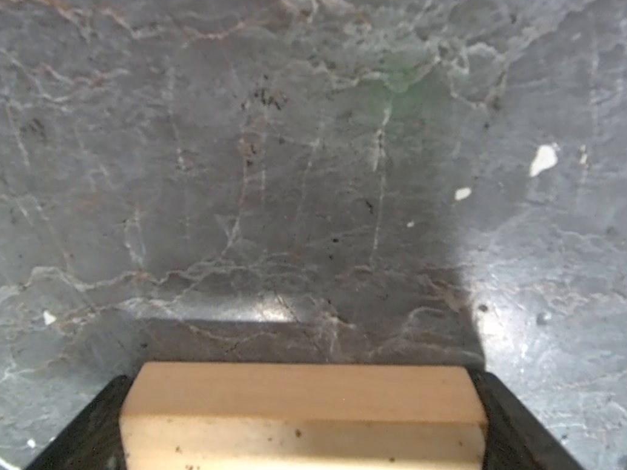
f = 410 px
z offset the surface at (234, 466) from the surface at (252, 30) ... 0.021 m
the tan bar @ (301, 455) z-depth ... 0.090 m
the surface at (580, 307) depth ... 0.094 m
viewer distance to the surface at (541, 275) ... 0.091 m
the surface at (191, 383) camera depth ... 0.095 m
